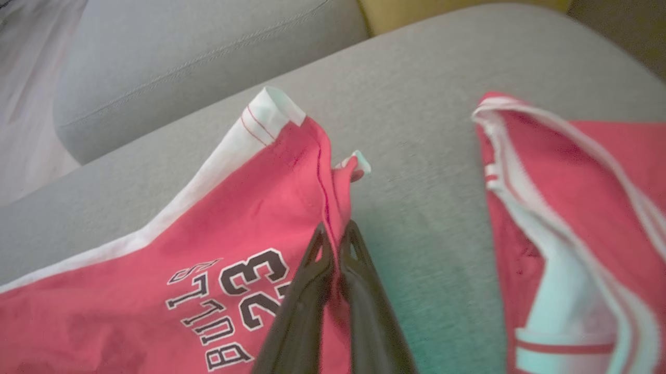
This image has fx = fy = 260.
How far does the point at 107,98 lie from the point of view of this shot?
15.1 inches

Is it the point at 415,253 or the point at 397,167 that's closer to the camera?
the point at 415,253

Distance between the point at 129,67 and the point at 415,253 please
19.3 inches

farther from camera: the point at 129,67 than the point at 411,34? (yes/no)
yes

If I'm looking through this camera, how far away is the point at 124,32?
15.6 inches

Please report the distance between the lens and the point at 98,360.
6.1 inches

